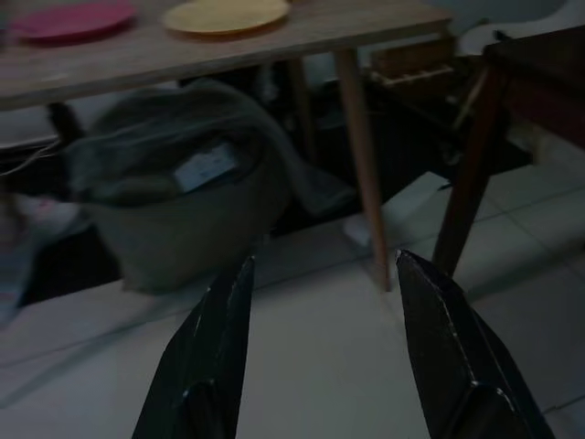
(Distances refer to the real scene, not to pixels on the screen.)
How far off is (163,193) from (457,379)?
2.523 feet

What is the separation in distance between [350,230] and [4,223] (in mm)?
948

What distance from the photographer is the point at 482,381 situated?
0.221 feet

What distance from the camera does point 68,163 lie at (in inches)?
33.66

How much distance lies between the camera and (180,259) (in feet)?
2.844

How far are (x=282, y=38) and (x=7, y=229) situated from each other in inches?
37.07

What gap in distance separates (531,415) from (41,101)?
0.571 meters

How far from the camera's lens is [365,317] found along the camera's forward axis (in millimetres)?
894

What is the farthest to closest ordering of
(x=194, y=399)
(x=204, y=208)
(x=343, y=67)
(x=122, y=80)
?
(x=204, y=208)
(x=343, y=67)
(x=122, y=80)
(x=194, y=399)

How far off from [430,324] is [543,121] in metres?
0.510

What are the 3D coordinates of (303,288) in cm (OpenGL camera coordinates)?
(2.2, -18.1, -96.5)

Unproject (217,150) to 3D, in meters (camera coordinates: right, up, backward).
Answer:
(-0.166, 0.144, -0.789)

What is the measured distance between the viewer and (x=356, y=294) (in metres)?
0.943

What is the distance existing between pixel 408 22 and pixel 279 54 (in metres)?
0.213

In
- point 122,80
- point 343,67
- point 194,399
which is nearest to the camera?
point 194,399

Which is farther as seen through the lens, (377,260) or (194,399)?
(377,260)

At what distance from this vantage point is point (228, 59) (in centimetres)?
50.9

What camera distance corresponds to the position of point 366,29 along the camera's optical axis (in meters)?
0.556

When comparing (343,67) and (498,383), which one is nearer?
(498,383)

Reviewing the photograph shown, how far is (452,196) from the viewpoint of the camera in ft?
2.227

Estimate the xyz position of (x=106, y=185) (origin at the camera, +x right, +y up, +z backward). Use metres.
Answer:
(-0.402, 0.071, -0.791)

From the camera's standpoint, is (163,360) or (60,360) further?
(60,360)

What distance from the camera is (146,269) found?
872 mm
